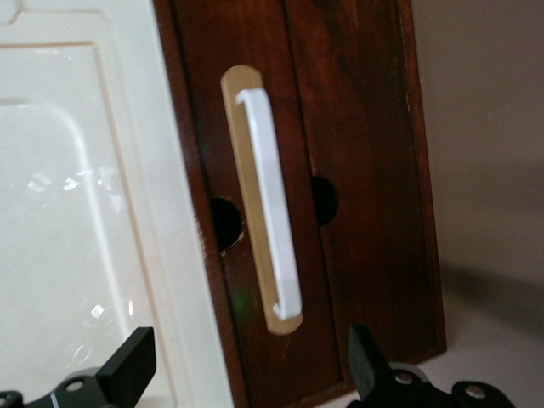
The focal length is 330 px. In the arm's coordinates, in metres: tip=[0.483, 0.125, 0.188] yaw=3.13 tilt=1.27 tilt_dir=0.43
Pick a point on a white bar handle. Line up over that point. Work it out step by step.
White bar handle: at (287, 308)
Where the gripper would land: (526, 233)
Offset right in the picture ≈ -0.037 m
Offset up in the picture ≈ -0.052 m
Picture right, in the arm's axes = (cos(yaw), sin(yaw)) = (cos(3.13), sin(3.13)) = (-1.000, 0.012)
Picture up, in the arm's axes = (-sin(yaw), cos(yaw)) = (-0.012, -1.000)
Move = offset right × picture right + offset up × picture up = -0.037 × (-1.000, 0.012) + (-0.052) × (-0.012, -1.000) = (0.038, 0.052) m
Target = tip + move = (0.483, 0.125) + (0.038, 0.052) = (0.521, 0.177) m
Distance to move = √(0.038² + 0.052²) = 0.064 m
Lined up to begin with (within 0.02 m)? 0.064 ≥ 0.02, so no
